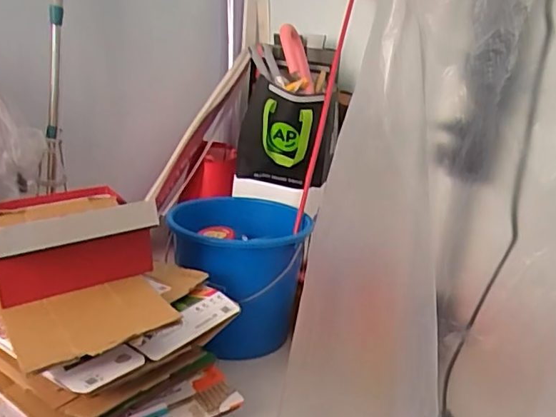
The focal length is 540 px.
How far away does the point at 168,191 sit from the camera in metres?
1.534

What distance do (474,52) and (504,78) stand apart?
0.038 m

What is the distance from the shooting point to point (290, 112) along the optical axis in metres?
1.200

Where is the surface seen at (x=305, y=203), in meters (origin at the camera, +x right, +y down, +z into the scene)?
(0.067, -0.013, 1.294)

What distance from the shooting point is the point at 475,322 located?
0.485 metres

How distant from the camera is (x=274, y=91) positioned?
1.222 m

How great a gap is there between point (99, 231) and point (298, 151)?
0.541m

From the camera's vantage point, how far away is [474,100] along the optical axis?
17.63 inches

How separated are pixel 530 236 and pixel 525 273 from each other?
0.108 feet

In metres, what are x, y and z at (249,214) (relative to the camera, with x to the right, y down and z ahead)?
(-0.063, 0.013, 1.212)

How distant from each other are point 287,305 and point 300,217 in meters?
0.197

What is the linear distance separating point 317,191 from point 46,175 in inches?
25.41

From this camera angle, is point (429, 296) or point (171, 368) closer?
point (171, 368)

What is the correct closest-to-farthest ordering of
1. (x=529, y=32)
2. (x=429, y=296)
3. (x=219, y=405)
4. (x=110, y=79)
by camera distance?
(x=529, y=32) → (x=219, y=405) → (x=429, y=296) → (x=110, y=79)

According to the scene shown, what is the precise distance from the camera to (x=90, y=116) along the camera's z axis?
5.376 ft

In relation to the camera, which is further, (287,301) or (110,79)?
(110,79)

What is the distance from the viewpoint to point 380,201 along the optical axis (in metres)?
1.168

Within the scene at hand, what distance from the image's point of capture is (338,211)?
4.132 feet

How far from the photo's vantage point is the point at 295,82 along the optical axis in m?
1.305

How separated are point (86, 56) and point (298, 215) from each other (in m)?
0.819

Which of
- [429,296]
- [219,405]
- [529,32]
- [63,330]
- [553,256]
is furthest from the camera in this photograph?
[429,296]

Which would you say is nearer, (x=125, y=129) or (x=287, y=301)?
(x=287, y=301)

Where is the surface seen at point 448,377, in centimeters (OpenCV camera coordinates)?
(16.2, 16.0, 50.4)
